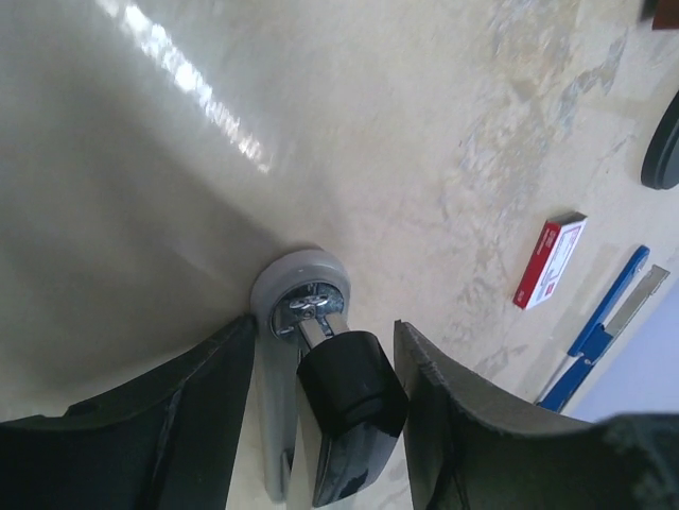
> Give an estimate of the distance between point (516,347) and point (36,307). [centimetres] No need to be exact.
Roughly 35 cm.
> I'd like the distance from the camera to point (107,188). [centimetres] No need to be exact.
Approximately 10 cm.
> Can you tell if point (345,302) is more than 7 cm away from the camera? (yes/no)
Yes.
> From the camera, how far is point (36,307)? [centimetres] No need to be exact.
I'd estimate 10 cm.
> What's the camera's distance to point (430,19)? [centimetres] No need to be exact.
I'd say 13 cm.
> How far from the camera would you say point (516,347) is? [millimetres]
366 mm from the camera.
